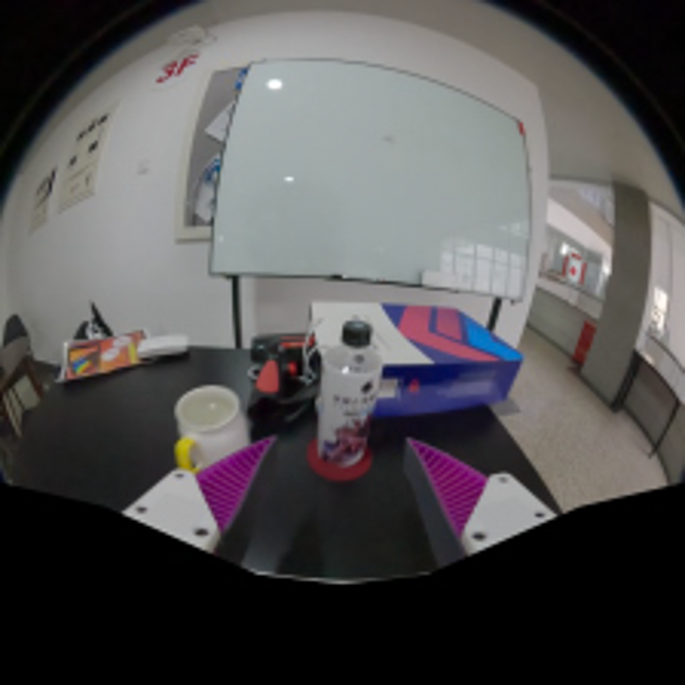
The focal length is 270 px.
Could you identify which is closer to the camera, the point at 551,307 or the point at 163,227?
the point at 163,227

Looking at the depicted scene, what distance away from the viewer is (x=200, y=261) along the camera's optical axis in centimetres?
115.5

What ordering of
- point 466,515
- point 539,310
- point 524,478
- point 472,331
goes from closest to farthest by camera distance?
point 466,515 < point 524,478 < point 472,331 < point 539,310

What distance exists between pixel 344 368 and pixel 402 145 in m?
0.842

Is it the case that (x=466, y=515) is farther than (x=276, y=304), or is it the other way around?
(x=276, y=304)

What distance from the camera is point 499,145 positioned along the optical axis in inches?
28.33

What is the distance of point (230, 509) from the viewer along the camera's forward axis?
82 millimetres

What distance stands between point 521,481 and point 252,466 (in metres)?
0.403

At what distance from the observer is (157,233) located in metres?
1.046

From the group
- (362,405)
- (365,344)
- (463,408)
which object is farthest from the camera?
(463,408)

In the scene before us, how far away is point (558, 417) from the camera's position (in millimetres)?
1647

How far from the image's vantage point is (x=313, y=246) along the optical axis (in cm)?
79.6

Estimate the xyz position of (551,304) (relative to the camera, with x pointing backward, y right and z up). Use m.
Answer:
(-3.291, 3.377, 0.603)

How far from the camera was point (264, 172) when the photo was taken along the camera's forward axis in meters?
0.691

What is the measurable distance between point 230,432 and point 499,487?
27.5 centimetres

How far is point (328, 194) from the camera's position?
2.441 feet

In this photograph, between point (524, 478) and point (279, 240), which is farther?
point (279, 240)

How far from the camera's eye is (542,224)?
125.0cm

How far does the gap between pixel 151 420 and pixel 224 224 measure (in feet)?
2.088

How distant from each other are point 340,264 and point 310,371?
46.1 cm

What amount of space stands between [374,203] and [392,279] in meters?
0.261

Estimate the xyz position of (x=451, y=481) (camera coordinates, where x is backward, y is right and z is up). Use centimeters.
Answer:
(-10.4, 5.0, -6.5)

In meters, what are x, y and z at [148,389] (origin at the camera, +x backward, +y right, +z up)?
(-0.402, -0.371, -0.092)
